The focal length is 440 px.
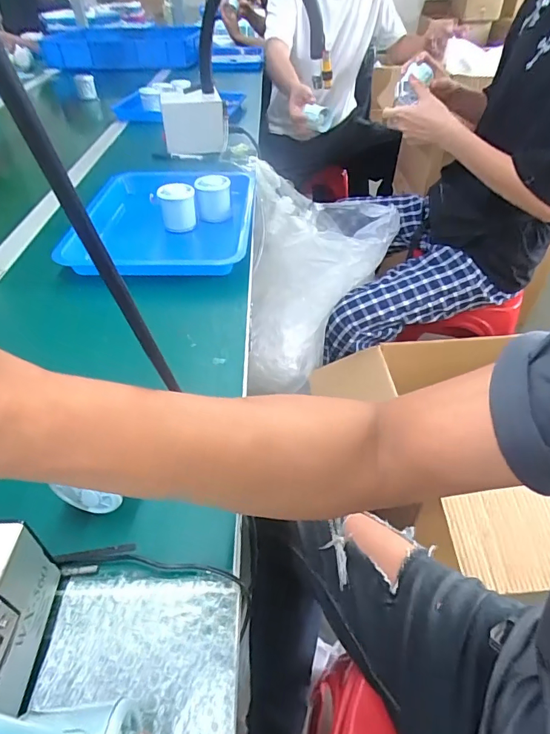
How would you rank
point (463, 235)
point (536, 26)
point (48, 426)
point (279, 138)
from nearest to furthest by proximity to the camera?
point (48, 426) < point (536, 26) < point (463, 235) < point (279, 138)

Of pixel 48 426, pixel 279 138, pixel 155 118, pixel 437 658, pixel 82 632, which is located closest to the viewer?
pixel 48 426

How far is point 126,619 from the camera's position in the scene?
295mm

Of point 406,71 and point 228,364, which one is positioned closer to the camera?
point 228,364

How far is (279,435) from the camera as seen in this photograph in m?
0.240

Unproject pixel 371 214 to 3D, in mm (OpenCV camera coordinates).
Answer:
(241, -380, 1090)

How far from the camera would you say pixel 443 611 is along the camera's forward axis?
0.476 meters

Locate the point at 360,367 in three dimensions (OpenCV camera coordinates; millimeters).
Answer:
(184, 2, 941)

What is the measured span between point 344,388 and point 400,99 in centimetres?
56.0

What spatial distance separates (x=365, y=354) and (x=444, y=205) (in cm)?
40.4

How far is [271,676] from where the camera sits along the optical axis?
2.178 ft

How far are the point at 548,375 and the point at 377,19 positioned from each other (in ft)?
5.065

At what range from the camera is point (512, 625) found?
42.7 cm

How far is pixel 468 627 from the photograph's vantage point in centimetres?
45.1

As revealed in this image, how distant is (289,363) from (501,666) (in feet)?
2.217

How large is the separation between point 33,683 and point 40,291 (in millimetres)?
471

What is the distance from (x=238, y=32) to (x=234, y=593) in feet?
7.700

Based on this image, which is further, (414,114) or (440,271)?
(440,271)

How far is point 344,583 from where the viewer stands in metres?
0.554

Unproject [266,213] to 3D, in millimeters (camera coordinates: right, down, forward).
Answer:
(-18, -309, 881)

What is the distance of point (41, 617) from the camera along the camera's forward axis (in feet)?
0.918

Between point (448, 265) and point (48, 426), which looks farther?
point (448, 265)

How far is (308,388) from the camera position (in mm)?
1011
